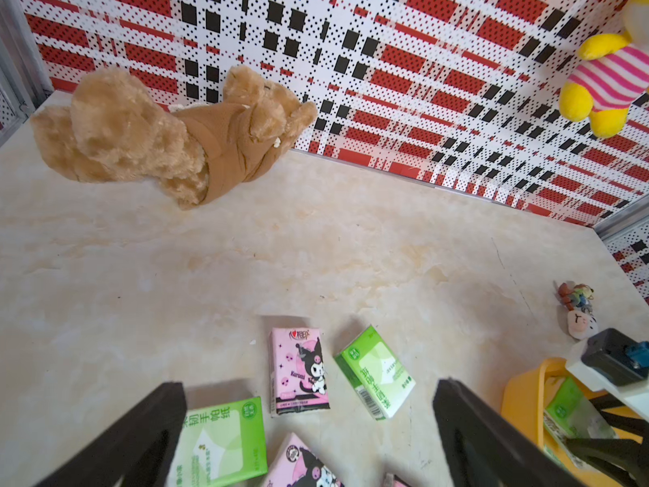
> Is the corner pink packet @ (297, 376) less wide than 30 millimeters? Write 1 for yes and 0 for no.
0
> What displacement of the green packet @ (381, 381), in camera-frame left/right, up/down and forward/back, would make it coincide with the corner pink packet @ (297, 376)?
left: 85 millimeters / up: 14 millimeters / back: 21 millimeters
